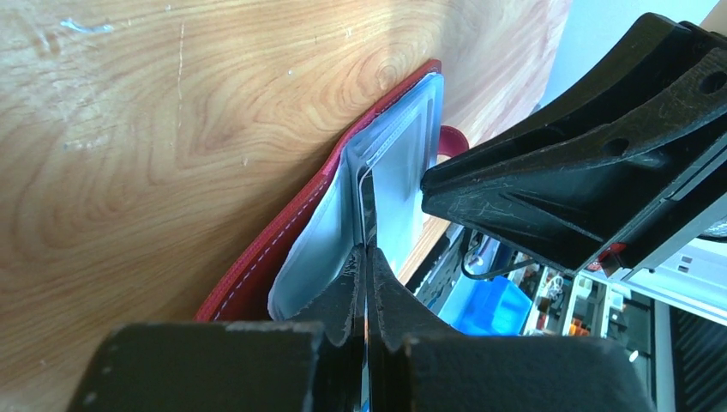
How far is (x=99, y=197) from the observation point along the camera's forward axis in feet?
0.23

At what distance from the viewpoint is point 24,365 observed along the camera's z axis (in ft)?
0.22

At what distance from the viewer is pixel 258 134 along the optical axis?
3.85 inches

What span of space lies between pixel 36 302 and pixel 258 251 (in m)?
0.05

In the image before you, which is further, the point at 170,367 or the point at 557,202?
the point at 557,202

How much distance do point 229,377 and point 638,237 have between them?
182mm

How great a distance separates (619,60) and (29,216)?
20.2cm

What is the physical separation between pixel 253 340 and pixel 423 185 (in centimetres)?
16.2

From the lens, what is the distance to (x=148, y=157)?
2.91 inches

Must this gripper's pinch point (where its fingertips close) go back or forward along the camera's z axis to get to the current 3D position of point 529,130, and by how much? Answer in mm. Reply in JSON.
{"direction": "forward", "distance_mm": 25}

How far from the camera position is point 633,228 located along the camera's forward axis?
0.16 metres

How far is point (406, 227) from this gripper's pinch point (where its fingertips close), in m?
0.05

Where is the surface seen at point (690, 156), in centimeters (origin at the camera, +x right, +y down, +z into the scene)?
(11.3, -1.9, 12.9)

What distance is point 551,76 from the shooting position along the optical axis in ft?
2.16

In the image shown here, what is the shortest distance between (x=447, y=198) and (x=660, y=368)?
521.2 cm

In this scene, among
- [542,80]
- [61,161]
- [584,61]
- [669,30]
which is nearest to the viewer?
[61,161]

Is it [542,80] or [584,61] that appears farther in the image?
[584,61]

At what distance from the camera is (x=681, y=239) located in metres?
0.15

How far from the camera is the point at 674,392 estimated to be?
3733 millimetres

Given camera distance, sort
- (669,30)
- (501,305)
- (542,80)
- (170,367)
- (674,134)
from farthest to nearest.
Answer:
1. (501,305)
2. (542,80)
3. (669,30)
4. (674,134)
5. (170,367)

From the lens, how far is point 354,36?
4.68 inches

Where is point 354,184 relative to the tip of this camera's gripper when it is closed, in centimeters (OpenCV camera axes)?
(-0.4, -2.6, -2.1)

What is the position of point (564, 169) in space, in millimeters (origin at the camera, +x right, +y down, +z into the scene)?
(76, -16, 144)

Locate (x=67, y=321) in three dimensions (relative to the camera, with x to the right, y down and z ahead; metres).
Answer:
(-0.059, 0.022, 0.071)

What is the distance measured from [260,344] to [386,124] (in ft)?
0.39

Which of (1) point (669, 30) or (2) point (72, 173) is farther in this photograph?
(1) point (669, 30)

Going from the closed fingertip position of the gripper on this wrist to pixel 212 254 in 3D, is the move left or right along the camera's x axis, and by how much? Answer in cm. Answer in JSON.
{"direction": "left", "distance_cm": 4.1}
